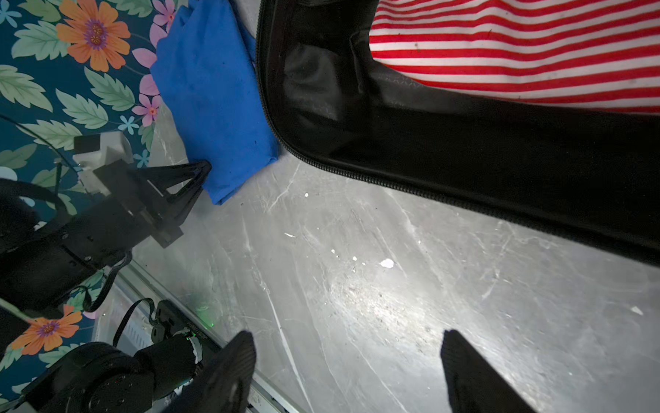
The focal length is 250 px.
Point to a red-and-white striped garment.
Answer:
(531, 43)

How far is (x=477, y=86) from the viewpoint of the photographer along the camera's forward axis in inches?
6.14

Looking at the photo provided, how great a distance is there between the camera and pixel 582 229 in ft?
0.310

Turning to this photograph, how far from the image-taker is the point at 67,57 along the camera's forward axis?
42.4 centimetres

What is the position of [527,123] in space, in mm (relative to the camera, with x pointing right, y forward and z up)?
(148, 176, 58)

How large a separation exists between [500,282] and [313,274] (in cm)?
18.3

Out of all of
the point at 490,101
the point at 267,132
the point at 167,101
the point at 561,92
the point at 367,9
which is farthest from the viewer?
the point at 167,101

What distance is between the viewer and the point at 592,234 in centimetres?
9.3

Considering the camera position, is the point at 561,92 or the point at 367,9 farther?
the point at 367,9

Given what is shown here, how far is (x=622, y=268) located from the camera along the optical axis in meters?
0.161

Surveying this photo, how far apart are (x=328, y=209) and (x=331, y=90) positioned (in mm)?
127

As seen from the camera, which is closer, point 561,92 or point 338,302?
point 561,92

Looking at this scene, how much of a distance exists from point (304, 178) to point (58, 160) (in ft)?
1.523

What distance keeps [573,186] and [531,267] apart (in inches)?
2.52

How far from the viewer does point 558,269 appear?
0.179 m

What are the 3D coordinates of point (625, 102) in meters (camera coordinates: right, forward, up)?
(0.166, 0.128, 0.055)

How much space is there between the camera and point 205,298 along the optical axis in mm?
388

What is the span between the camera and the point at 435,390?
0.223 m
